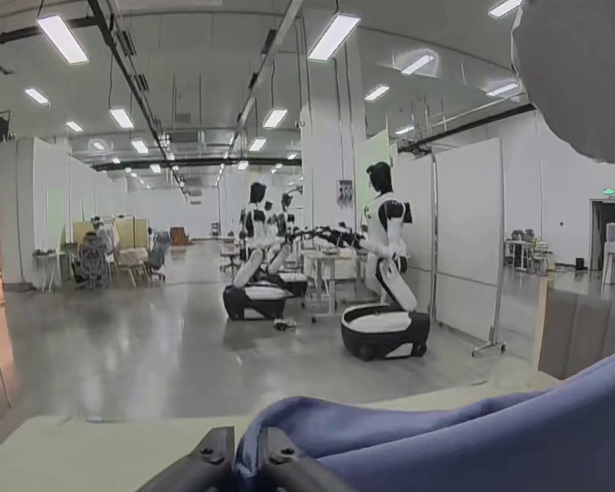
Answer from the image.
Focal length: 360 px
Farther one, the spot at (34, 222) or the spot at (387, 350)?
the spot at (34, 222)
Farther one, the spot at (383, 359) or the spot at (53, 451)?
the spot at (383, 359)
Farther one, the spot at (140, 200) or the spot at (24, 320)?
the spot at (140, 200)
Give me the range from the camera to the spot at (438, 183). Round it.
3.6 m
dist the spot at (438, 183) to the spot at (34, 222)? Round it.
6.8 m
